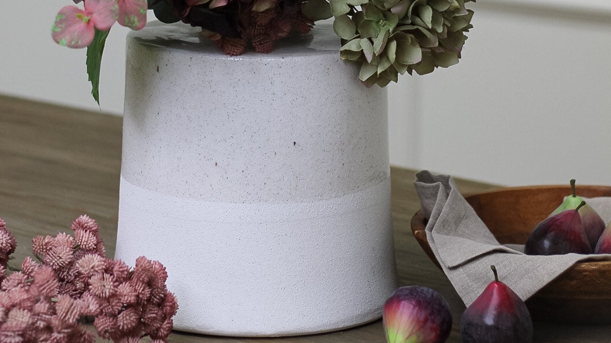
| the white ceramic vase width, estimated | 19.4cm |
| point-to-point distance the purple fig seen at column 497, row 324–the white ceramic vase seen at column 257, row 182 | 17.4cm |
